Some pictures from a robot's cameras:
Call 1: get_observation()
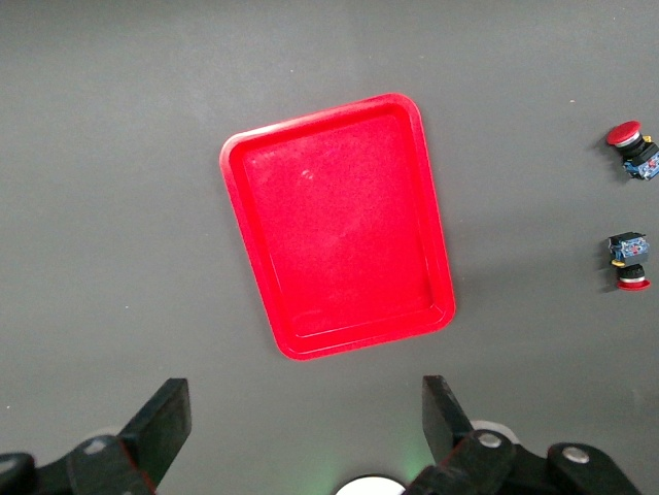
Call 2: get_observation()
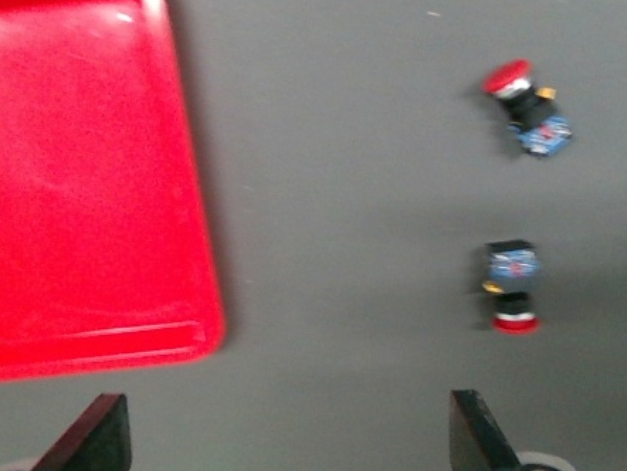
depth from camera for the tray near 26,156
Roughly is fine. It's roughly 18 inches from the lens.
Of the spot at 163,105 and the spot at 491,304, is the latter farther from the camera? Yep.
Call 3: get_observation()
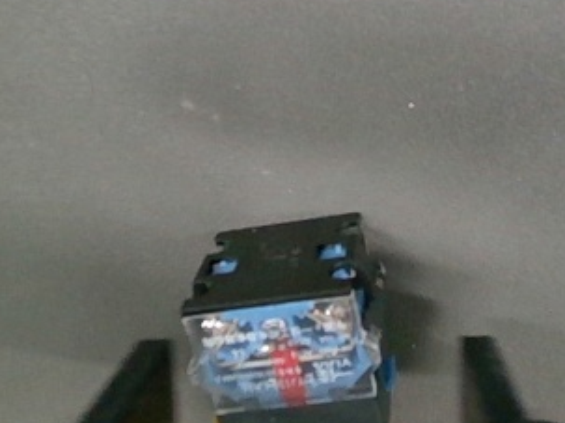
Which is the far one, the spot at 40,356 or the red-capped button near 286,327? The spot at 40,356, I'd say.
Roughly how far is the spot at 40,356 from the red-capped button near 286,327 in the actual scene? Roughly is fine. Roughly 3 inches in a straight line.
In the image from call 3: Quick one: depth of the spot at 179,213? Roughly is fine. 6 inches from the camera.
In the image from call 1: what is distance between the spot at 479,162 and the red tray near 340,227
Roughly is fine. Estimated: 8 inches.
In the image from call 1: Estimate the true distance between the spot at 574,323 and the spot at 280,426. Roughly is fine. ~19 inches
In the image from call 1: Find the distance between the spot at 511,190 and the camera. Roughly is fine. Roughly 22 inches from the viewpoint.
